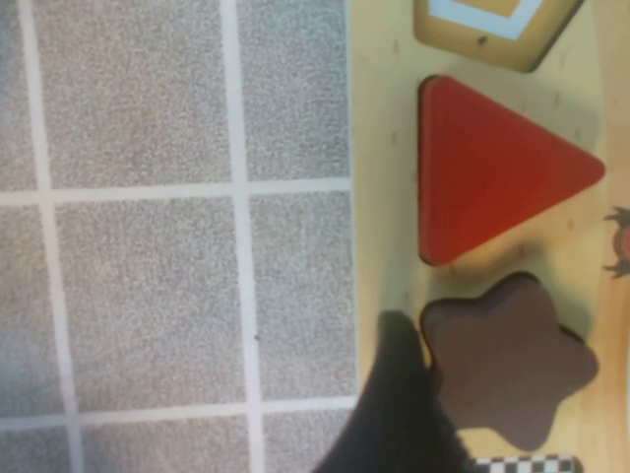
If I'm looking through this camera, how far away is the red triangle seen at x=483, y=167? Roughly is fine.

11 cm.

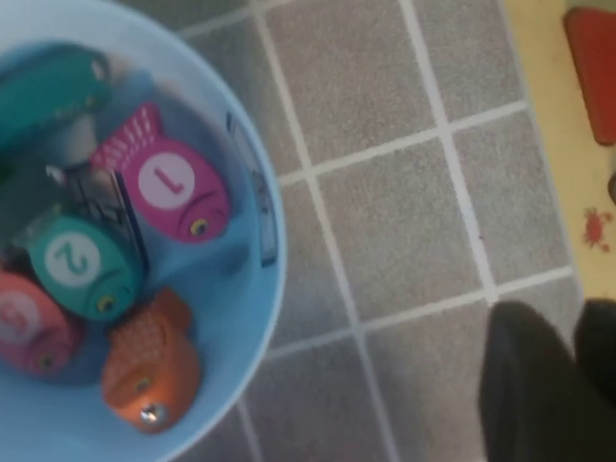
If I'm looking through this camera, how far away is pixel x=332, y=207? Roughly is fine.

21 cm.

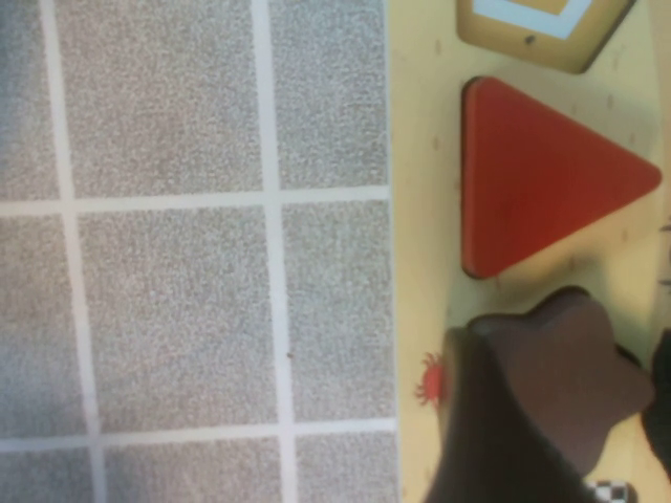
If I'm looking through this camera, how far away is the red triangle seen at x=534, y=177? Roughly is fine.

11 cm.

